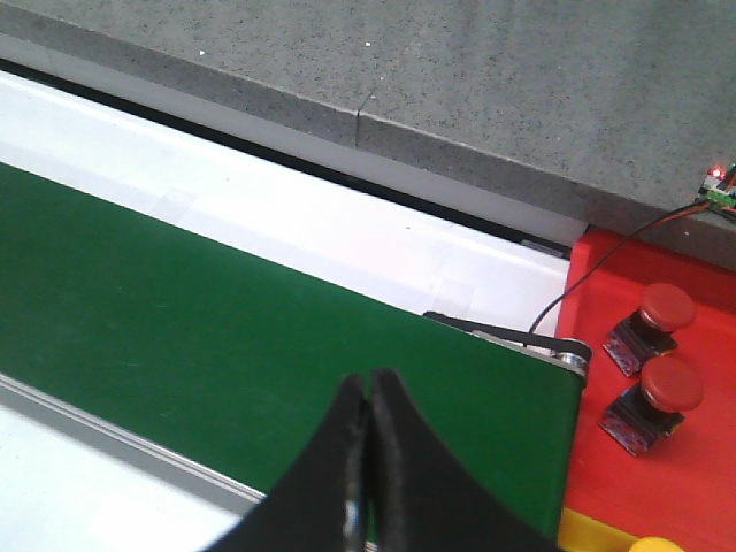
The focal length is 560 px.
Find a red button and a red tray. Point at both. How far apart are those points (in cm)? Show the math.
Red button: pixel (671, 384), depth: about 36.1 cm
Red tray: pixel (673, 493), depth: about 39.2 cm
Offset across the image: about 8.4 cm
Depth offset = 39.2 - 36.1 = 3.1 cm
Straight-line distance = sqrt(offset across the image^2 + depth offset^2) = sqrt(8.4^2 + 3.1^2) = 9.0 cm
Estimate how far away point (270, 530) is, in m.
0.064
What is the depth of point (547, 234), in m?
0.525
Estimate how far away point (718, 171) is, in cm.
46.3
